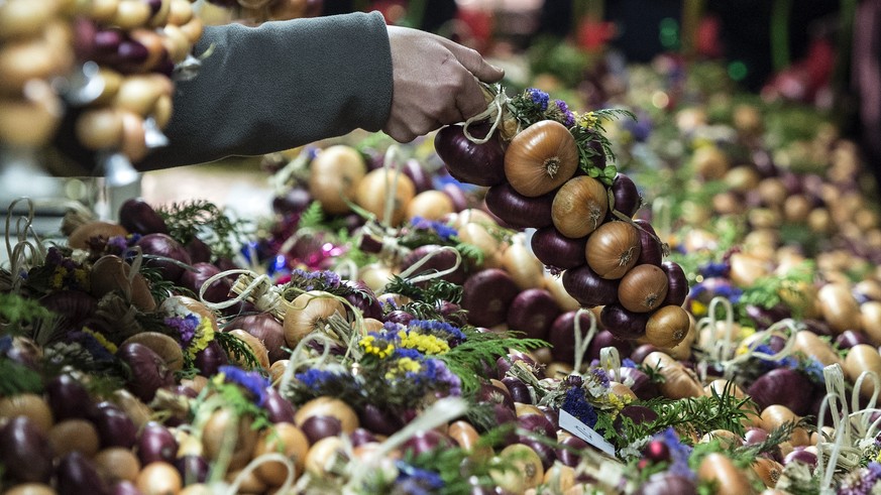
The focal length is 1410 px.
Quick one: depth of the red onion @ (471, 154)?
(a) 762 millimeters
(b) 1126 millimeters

b

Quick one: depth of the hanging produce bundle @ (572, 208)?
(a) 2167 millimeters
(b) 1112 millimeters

b

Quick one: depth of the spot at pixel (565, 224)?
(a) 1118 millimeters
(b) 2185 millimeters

a

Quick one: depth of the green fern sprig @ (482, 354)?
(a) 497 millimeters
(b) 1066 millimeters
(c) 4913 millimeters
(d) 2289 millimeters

b

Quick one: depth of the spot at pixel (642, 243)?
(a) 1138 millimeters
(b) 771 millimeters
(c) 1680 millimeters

a

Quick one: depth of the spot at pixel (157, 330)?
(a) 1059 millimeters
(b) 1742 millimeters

a

